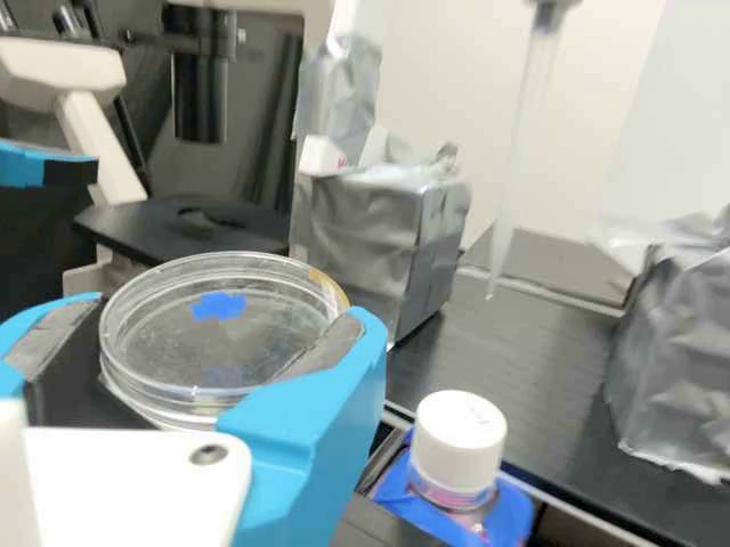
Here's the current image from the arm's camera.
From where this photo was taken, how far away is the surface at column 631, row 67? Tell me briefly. Estimated at 88.0cm.
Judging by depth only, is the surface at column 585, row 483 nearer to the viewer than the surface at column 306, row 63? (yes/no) Yes.
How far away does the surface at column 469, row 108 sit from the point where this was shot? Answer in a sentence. The surface at column 469, row 108 sits about 104.6cm away.
